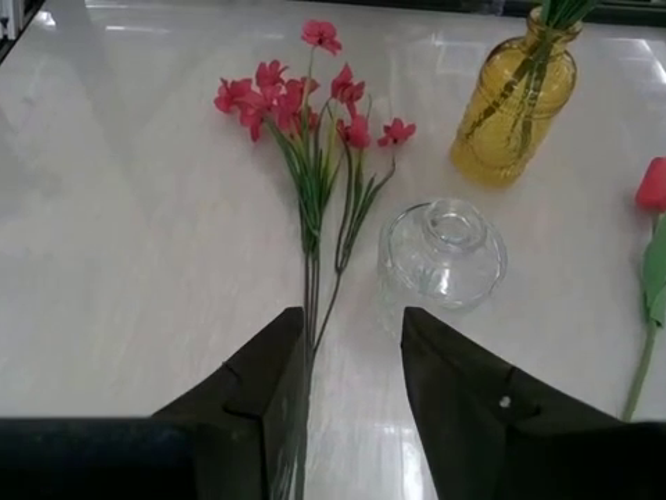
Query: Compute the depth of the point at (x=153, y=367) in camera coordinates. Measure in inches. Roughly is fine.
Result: approx. 11 inches
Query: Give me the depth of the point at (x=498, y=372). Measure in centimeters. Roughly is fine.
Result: approx. 7 centimeters
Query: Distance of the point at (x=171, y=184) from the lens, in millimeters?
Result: approx. 355 millimeters
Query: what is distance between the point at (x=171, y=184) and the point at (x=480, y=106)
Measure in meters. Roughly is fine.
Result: approx. 0.25 meters
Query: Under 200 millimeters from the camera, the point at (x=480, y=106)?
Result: no
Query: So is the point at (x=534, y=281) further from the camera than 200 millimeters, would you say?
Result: yes
